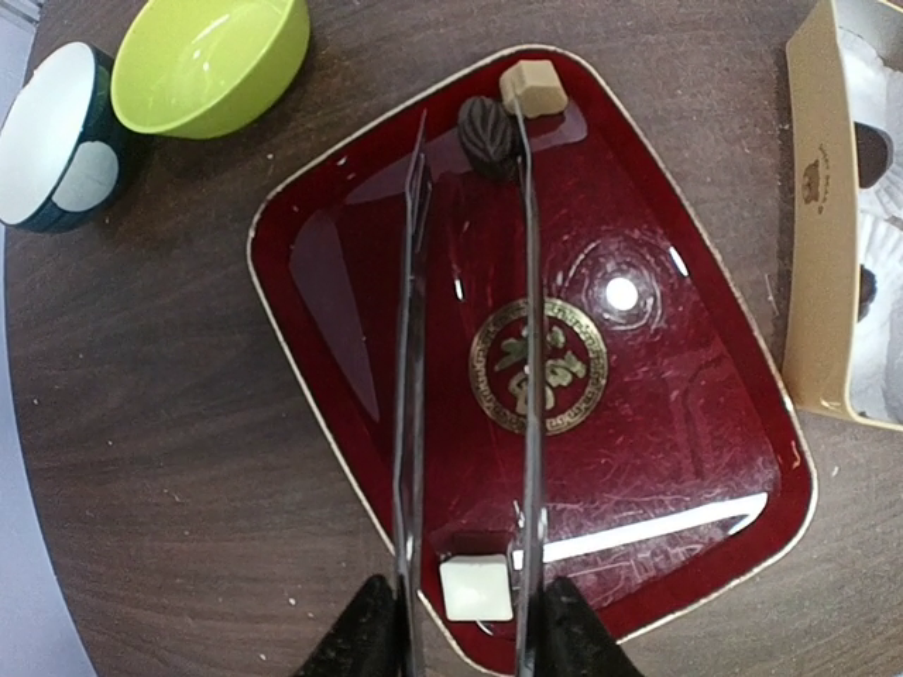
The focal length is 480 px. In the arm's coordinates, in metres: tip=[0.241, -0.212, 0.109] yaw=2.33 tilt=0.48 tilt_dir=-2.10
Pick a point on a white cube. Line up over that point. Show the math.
White cube: pixel (474, 581)
Spot straight below the gripper: (502, 489)
Offset right in the picture ≈ -0.009 m
Offset up in the picture ≈ -0.036 m
Picture right, in the arm's axes = (cos(yaw), sin(yaw)) = (cos(2.33), sin(2.33)) = (-0.688, 0.725)
Picture up, in the arm's axes = (-sin(yaw), cos(yaw)) = (-0.725, -0.688)
Move = offset right · picture right + offset up · picture up = -0.009 · (-0.688, 0.725) + (-0.036) · (-0.725, -0.688) = (0.032, 0.018) m
Goal = tip + move = (0.241, -0.212) + (0.032, 0.018) = (0.273, -0.194) m
Distance to move = √(0.032² + 0.018²) = 0.037 m
Lined up to begin with (within 0.02 m)? 0.037 ≥ 0.02, so no
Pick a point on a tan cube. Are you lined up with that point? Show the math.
Tan cube: pixel (531, 83)
Spot straight below the gripper: (502, 489)
Offset right in the picture ≈ 0.013 m
Offset up in the picture ≈ 0.161 m
Picture right, in the arm's axes = (cos(yaw), sin(yaw)) = (cos(2.33), sin(2.33)) = (-0.688, 0.725)
Picture up, in the arm's axes = (-sin(yaw), cos(yaw)) = (-0.725, -0.688)
Move = offset right · picture right + offset up · picture up = 0.013 · (-0.688, 0.725) + 0.161 · (-0.725, -0.688) = (-0.126, -0.101) m
Goal = tip + move = (0.241, -0.212) + (-0.126, -0.101) = (0.115, -0.313) m
Distance to move = √((-0.126)² + (-0.101)²) = 0.161 m
Lined up (within 0.02 m)? 0.161 ≥ 0.02, so no
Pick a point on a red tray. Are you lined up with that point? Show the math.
Red tray: pixel (672, 423)
Spot straight below the gripper: (502, 489)
Offset right in the picture ≈ 0.069 m
Offset up in the picture ≈ 0.028 m
Picture right, in the arm's axes = (cos(yaw), sin(yaw)) = (cos(2.33), sin(2.33)) = (-0.688, 0.725)
Picture up, in the arm's axes = (-sin(yaw), cos(yaw)) = (-0.725, -0.688)
Move = offset right · picture right + offset up · picture up = 0.069 · (-0.688, 0.725) + 0.028 · (-0.725, -0.688) = (-0.068, 0.031) m
Goal = tip + move = (0.241, -0.212) + (-0.068, 0.031) = (0.173, -0.181) m
Distance to move = √((-0.068)² + 0.031²) = 0.075 m
Lined up (within 0.02 m)? 0.075 ≥ 0.02, so no
